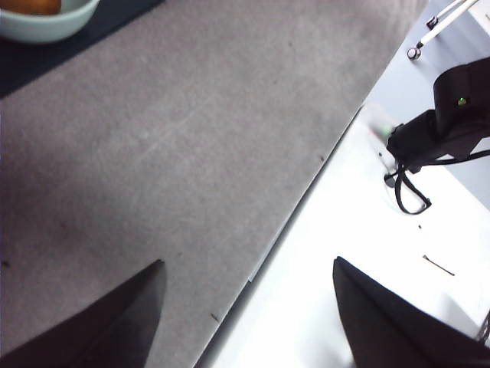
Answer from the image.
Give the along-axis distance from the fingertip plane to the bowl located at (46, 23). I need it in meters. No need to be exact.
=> 0.18 meters
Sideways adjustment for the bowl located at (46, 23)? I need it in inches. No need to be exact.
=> Left by 6 inches
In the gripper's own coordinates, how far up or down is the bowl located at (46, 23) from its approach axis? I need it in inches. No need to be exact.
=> Up by 4 inches
